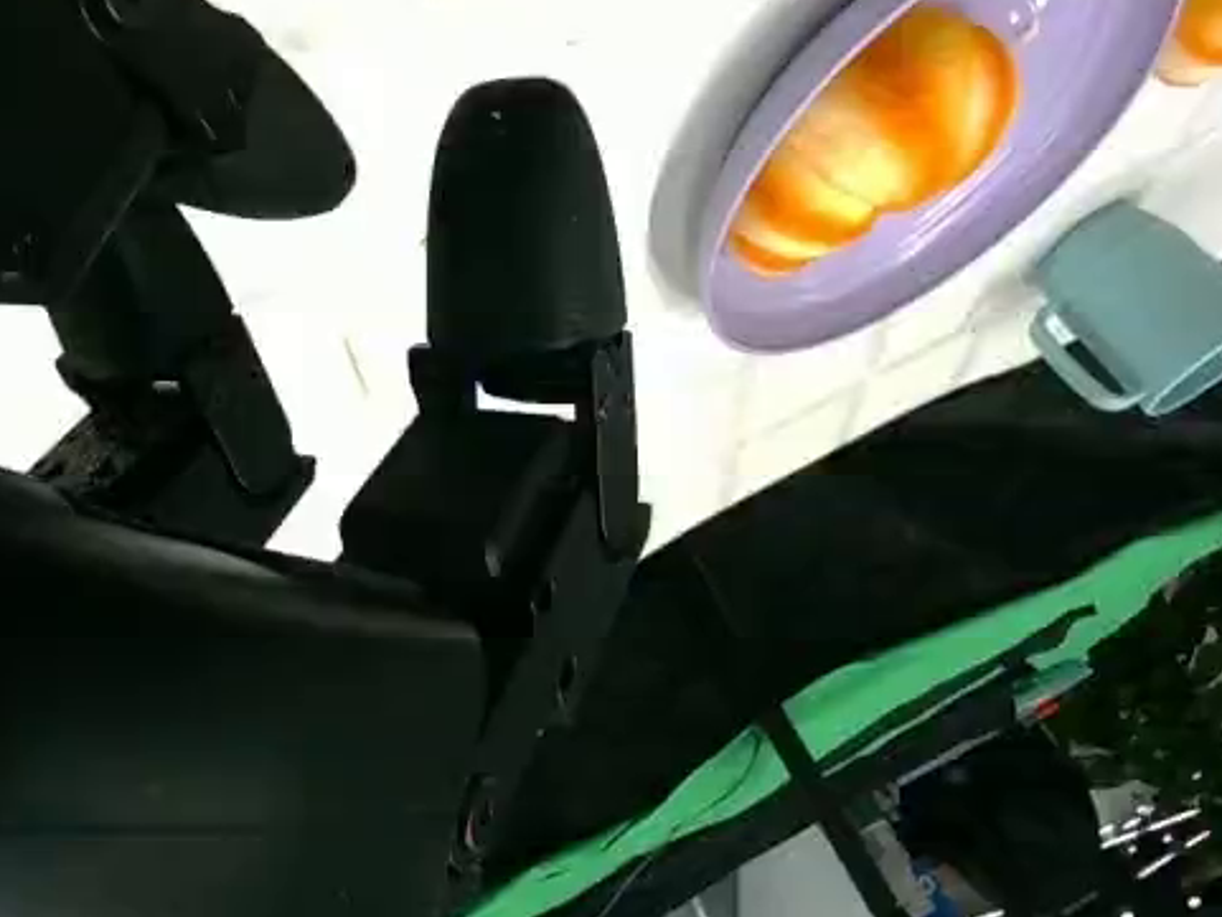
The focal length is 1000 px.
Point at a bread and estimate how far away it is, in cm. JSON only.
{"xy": [915, 113], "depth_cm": 29.8}
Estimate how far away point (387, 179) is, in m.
0.273
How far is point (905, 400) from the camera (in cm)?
60.8
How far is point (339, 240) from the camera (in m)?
0.282
